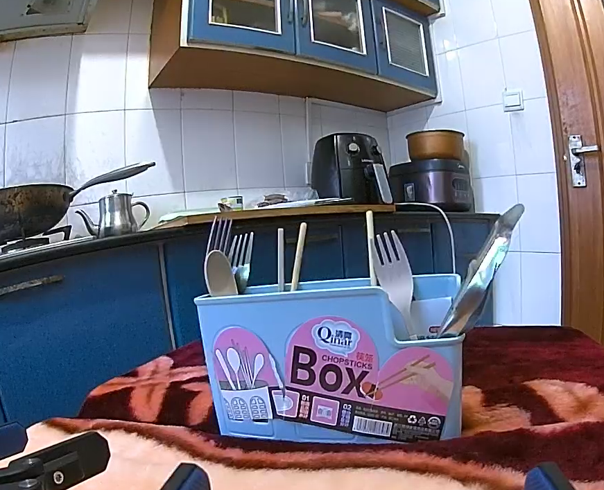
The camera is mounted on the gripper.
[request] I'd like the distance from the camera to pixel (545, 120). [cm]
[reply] Approximately 134.6 cm.
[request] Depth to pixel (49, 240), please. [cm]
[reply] Approximately 92.7 cm.
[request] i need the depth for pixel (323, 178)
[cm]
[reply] Approximately 144.6 cm.
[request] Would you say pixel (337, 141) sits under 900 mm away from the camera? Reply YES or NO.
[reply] NO.
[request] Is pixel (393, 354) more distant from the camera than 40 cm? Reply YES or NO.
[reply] NO.
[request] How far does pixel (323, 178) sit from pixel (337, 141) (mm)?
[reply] Approximately 140 mm.
